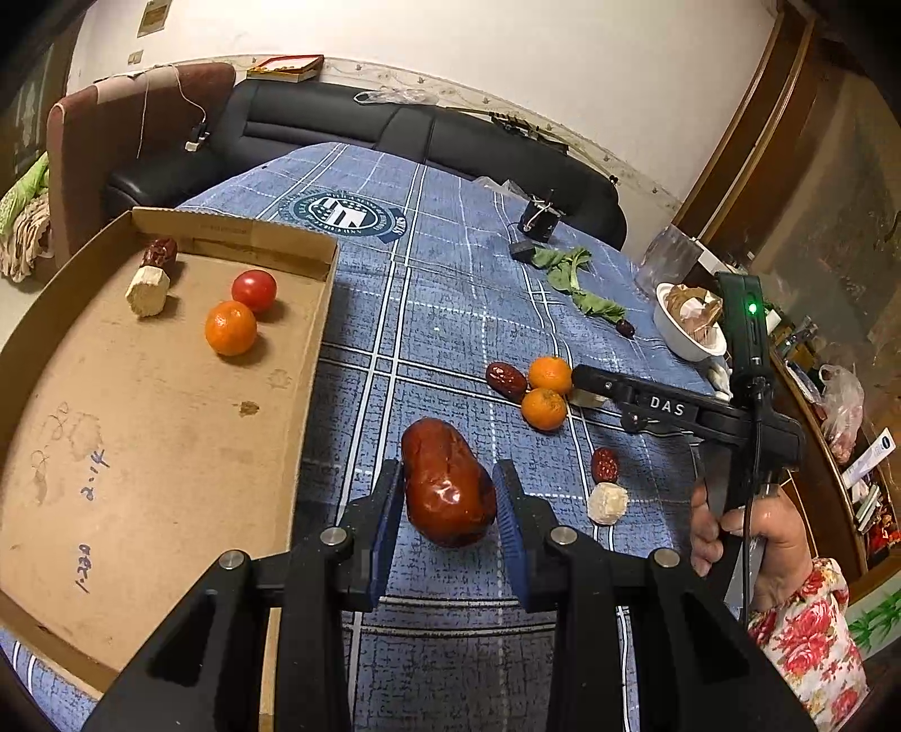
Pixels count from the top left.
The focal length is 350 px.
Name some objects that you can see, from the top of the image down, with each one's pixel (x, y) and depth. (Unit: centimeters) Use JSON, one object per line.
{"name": "clear plastic bag", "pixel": [384, 95], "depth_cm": 98.7}
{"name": "black leather sofa", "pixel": [261, 121], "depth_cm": 97.4}
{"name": "clear plastic bag", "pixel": [509, 187], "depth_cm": 97.9}
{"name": "black cup", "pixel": [538, 222], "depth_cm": 49.2}
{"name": "clear plastic container", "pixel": [670, 256], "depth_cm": 49.8}
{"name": "green leafy vegetable", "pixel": [562, 267], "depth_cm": 45.0}
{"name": "red tomato", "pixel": [257, 289], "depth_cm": 19.4}
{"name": "white bowl", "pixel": [677, 340], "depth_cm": 41.5}

